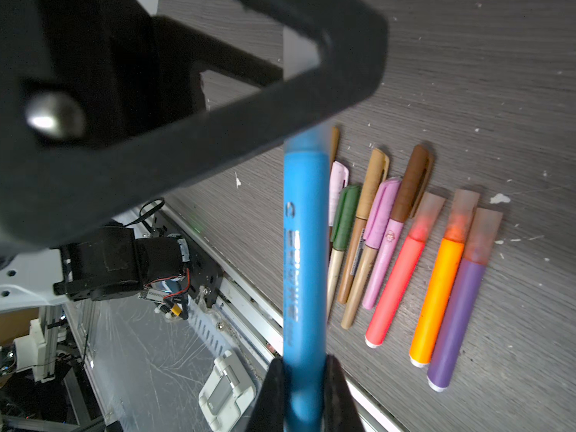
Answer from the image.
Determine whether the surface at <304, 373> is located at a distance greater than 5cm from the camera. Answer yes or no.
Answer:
Yes
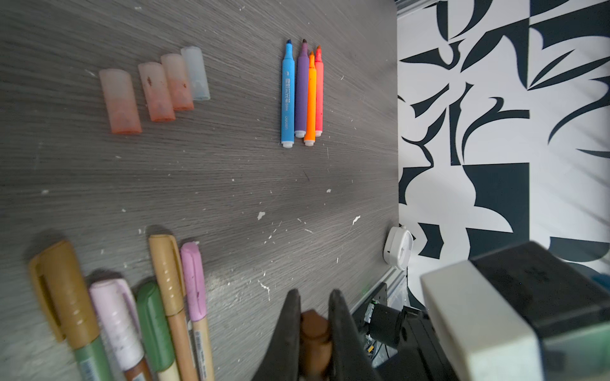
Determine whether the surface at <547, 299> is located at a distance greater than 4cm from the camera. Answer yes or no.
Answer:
Yes
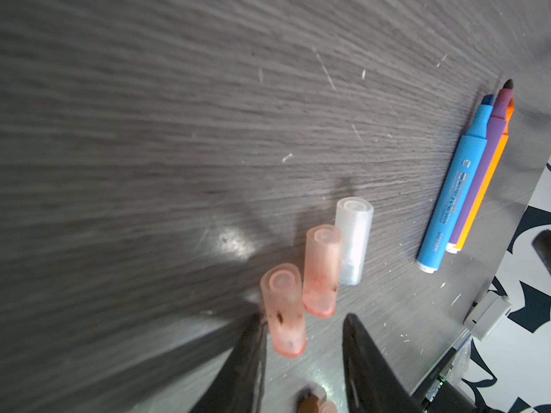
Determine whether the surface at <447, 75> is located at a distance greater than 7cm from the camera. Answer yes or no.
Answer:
Yes
